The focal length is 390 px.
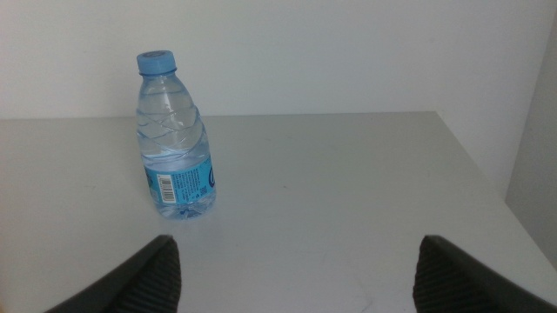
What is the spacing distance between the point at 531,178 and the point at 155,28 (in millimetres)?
622

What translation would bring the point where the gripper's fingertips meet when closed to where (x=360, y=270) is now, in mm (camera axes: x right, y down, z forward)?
(67, 63, 213)

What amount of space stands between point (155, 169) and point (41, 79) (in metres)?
0.37

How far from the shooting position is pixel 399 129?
58.6 centimetres

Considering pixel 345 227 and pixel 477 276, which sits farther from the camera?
pixel 345 227

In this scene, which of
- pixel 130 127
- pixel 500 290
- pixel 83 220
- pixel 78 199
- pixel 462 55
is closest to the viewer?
pixel 500 290

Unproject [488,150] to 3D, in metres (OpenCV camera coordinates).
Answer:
(0.360, -0.013, 0.658)

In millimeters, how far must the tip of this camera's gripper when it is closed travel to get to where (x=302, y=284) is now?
215

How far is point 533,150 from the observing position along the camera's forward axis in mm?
617

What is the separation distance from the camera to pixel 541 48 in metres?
0.57

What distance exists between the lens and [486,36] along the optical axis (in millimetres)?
562

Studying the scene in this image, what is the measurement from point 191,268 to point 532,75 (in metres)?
0.56

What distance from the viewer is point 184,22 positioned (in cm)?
56.4

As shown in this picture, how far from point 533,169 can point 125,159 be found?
2.016 feet

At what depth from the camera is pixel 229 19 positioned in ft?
1.84

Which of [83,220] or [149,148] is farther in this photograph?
[83,220]

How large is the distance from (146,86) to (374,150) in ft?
1.02

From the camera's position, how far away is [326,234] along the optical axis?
1.235ft

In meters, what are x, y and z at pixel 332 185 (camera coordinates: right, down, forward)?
(0.069, 0.032, 0.456)

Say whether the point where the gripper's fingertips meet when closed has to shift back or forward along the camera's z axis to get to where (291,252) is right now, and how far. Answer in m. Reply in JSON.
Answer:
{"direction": "forward", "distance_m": 0.237}

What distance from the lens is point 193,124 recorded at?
1.226 ft

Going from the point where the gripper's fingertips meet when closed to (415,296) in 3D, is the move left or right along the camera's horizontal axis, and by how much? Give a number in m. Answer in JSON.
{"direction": "right", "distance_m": 0.035}

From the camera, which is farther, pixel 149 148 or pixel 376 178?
pixel 376 178

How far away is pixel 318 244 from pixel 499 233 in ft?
0.55

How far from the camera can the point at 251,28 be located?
56.6cm

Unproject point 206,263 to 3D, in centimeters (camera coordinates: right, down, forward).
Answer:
(-5.8, 9.3, 34.8)

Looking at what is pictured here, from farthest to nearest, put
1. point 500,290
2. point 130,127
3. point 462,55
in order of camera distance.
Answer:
point 130,127, point 462,55, point 500,290
